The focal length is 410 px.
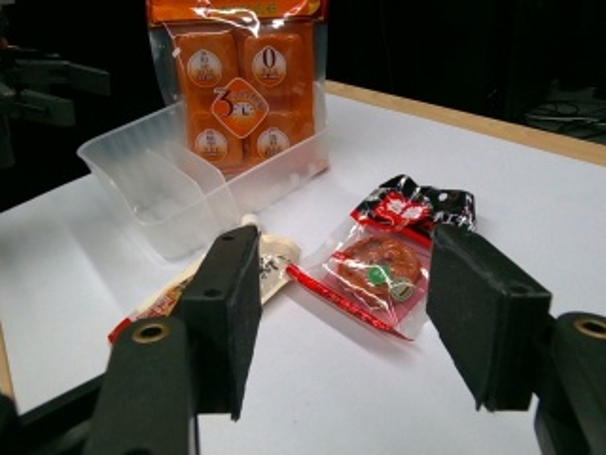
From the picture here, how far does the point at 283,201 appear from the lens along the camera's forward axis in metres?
0.437

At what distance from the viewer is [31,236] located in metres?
0.477

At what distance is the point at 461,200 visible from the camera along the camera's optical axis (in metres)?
0.339

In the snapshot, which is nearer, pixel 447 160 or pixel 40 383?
pixel 40 383

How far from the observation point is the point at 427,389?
0.247 meters

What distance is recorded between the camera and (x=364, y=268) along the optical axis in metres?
0.306

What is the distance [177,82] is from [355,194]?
8.81 inches

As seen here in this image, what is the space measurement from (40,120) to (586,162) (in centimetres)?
50.4

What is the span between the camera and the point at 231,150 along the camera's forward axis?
0.453 meters

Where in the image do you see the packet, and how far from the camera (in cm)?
(383,258), 31.0 cm

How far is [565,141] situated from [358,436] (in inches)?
16.34

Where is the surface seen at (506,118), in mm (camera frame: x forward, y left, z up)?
(1650, -826, 443)

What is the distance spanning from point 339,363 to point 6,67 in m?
0.404

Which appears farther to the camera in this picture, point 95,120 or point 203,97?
point 95,120

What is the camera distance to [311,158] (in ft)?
1.454

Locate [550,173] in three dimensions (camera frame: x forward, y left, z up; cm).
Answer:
(39.0, -23.8, 5.2)

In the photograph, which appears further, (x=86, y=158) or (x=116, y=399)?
(x=86, y=158)

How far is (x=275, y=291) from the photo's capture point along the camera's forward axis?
0.323m
